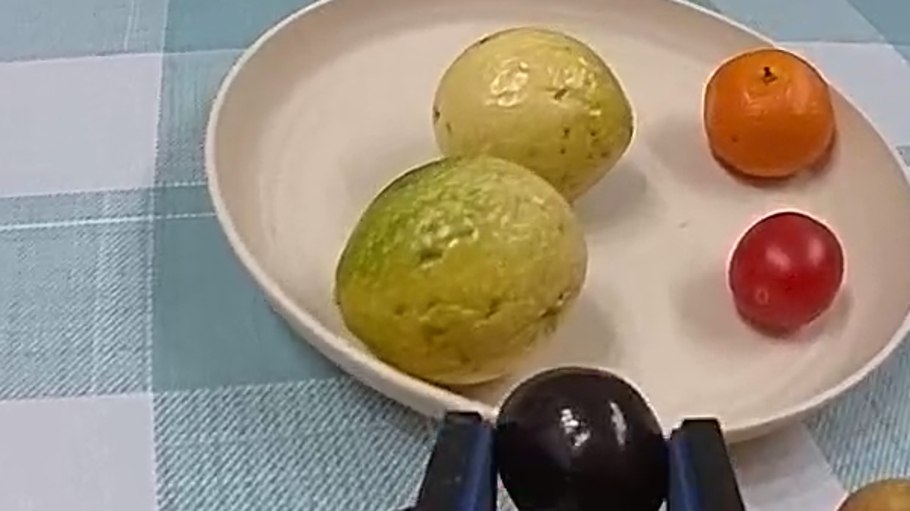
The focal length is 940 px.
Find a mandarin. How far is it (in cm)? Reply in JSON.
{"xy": [768, 112], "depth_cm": 27.0}
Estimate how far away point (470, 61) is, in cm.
23.3
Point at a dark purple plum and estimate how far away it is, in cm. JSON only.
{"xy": [581, 487], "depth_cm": 11.5}
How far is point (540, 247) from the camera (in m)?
0.184
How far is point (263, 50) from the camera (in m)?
0.252
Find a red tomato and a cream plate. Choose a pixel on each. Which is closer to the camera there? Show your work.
Red tomato: at (786, 272), depth ≈ 22.3 cm
Cream plate: at (304, 147), depth ≈ 25.2 cm
Depths: 22.3 < 25.2
Closer: red tomato
